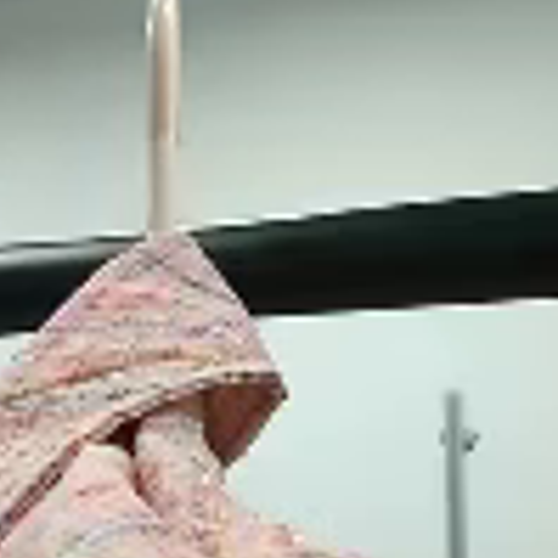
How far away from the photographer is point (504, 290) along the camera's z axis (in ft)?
0.973

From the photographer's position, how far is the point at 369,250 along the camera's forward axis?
0.308 m

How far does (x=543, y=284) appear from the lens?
29.2 centimetres

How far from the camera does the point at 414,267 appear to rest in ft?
0.992

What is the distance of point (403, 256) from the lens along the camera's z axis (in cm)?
30.3

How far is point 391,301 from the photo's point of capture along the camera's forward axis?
1.020 feet

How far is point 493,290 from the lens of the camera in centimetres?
29.7

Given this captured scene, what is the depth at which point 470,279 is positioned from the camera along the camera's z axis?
11.71 inches

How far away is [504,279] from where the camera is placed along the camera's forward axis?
294 mm
